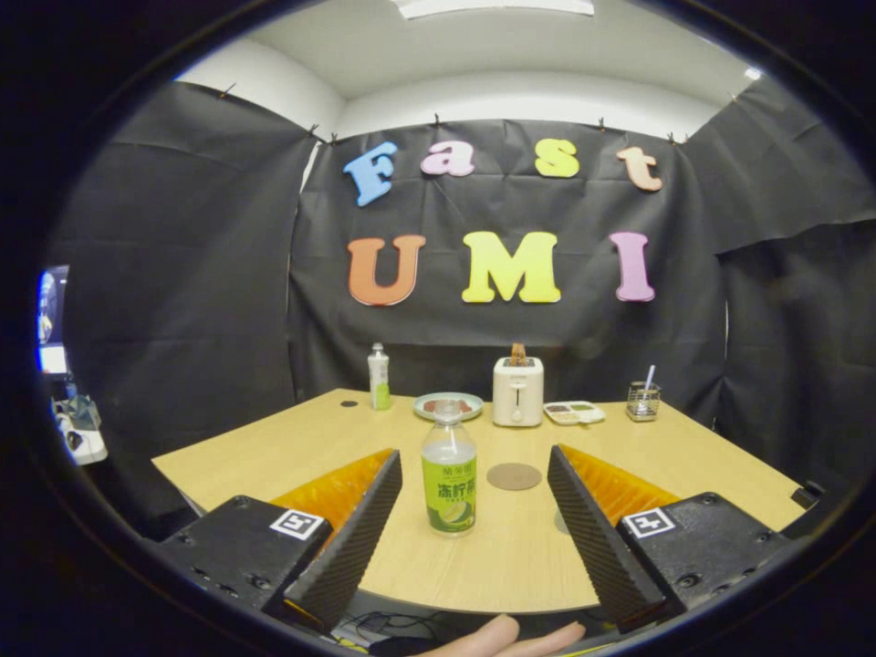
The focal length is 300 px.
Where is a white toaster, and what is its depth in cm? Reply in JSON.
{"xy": [517, 391], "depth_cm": 66.2}
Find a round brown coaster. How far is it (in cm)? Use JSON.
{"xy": [514, 476], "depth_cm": 42.8}
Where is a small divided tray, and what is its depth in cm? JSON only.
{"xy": [574, 412], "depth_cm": 72.0}
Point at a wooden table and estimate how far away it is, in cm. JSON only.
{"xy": [278, 447], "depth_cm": 44.3}
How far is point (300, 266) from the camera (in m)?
0.99
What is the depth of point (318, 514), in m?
0.07
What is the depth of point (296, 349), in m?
1.01
